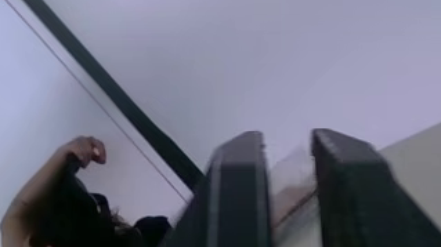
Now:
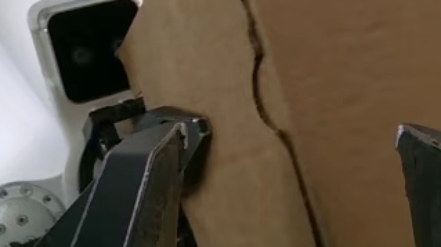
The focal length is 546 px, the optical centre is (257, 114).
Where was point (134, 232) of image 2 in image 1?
on the gripper
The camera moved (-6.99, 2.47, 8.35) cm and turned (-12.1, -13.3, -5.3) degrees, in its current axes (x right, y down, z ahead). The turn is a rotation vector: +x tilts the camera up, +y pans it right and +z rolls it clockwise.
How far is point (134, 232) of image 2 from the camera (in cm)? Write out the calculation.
Same point in image 1: it moves with the camera, so can't triangulate
Estimated depth ≈ 6.6 cm
